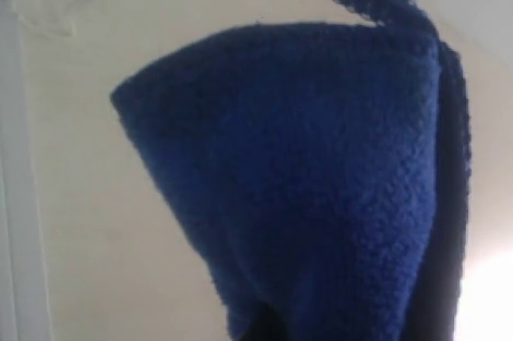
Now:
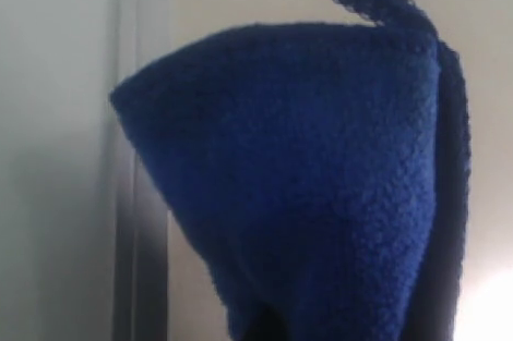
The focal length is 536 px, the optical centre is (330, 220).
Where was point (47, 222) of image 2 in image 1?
out of view
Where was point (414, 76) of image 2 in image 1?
moved
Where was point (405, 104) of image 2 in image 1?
moved
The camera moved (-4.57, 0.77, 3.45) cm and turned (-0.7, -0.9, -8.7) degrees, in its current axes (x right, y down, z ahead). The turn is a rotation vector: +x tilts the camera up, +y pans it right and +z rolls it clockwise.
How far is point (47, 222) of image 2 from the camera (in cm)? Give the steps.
Same point in image 1: out of view, so can't triangulate
Depth by eye ≈ 12.2 cm
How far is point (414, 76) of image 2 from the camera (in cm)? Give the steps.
Same point in image 1: it moved, so can't triangulate
Depth by eye ≈ 9.5 cm
